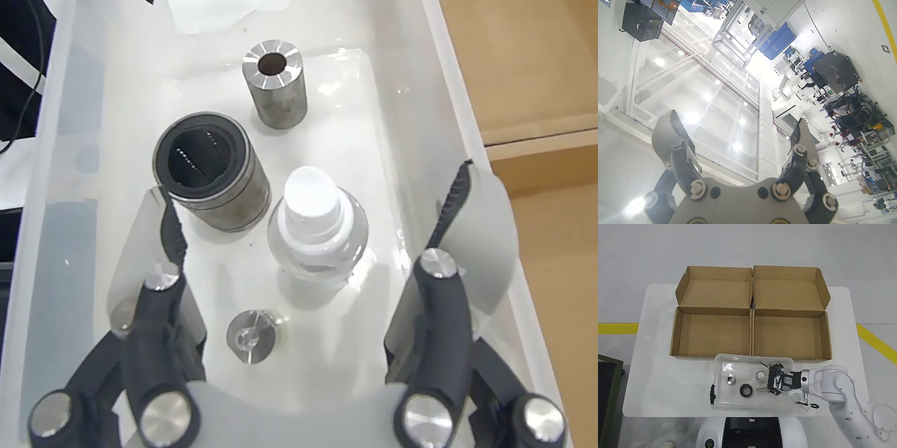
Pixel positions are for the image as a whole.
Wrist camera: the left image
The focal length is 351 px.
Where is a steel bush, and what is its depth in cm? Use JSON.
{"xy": [275, 82], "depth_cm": 21.2}
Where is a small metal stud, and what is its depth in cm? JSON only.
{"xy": [251, 336], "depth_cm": 16.5}
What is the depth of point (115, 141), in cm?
22.5
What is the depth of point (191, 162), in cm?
20.2
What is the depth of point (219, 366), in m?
0.208
